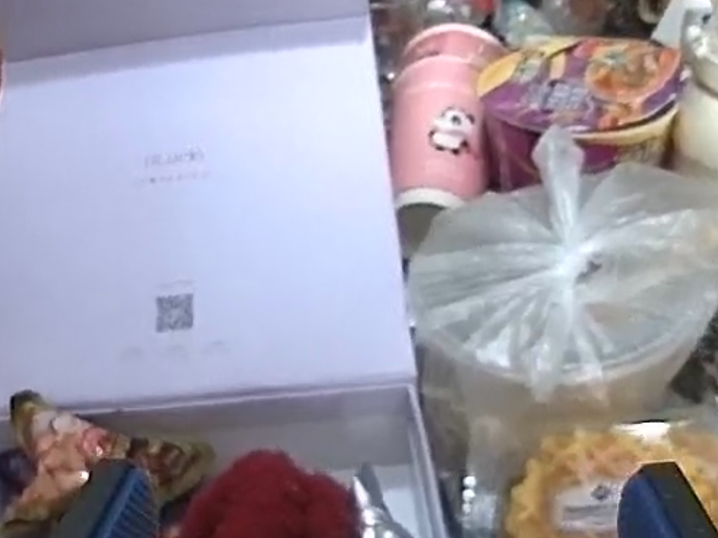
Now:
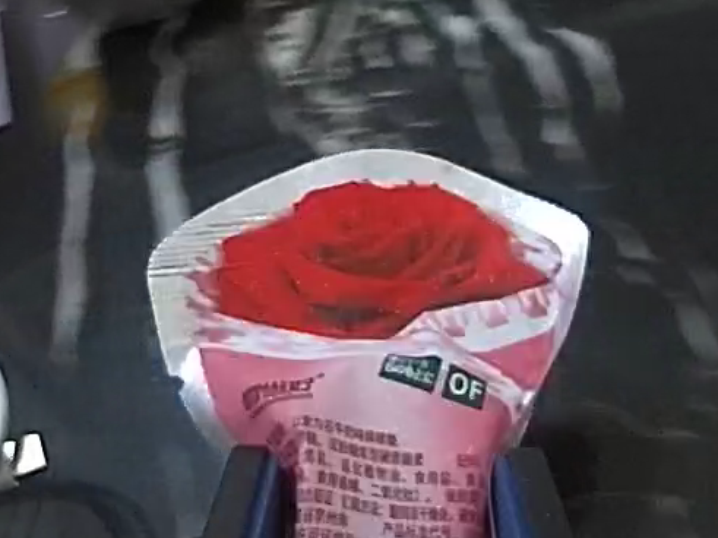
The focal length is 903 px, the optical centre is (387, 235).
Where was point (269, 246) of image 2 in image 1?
out of view
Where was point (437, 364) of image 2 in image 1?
out of view
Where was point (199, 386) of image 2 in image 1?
out of view
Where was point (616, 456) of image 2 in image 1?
out of view
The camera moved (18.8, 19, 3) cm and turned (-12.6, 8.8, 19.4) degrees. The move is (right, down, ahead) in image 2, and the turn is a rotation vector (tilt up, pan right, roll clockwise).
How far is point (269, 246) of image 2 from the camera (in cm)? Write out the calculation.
Same point in image 1: out of view, so can't triangulate
Depth by eye ≈ 14.7 cm
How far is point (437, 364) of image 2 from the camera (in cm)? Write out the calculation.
Same point in image 1: out of view, so can't triangulate
Depth by eye ≈ 13.2 cm
